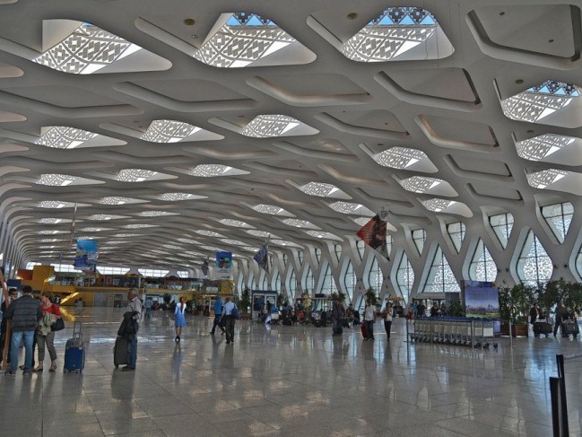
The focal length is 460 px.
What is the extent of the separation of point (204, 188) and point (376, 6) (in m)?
21.7

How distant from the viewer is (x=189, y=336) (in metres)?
17.1

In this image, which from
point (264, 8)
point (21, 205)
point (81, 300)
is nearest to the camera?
point (264, 8)

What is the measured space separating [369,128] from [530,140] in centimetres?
703

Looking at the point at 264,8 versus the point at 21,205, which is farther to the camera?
the point at 21,205

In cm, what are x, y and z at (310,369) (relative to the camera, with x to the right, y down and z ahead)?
(37, 283, 865)

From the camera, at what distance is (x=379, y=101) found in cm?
1483

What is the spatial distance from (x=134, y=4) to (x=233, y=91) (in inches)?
237

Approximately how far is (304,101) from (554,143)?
11739 millimetres

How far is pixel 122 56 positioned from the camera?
12945mm

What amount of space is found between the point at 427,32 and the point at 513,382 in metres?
8.66

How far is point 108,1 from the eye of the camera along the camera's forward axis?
9437 mm

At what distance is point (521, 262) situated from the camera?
95.6 feet

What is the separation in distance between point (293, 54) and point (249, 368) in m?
8.16

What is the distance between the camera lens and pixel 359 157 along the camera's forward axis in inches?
832

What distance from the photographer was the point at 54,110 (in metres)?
16.3

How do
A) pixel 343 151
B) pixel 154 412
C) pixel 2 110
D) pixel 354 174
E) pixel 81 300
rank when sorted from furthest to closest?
pixel 81 300 → pixel 354 174 → pixel 343 151 → pixel 2 110 → pixel 154 412

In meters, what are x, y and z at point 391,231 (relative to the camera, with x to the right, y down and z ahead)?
(8.50, 1.06, 38.73)

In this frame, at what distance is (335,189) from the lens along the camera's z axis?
96.8ft

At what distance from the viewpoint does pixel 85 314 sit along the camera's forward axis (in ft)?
119

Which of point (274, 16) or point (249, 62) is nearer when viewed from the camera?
point (274, 16)

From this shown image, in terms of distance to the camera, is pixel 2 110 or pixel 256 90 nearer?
pixel 256 90

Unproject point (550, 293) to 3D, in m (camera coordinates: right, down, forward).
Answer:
(12.84, 3.73, 22.46)
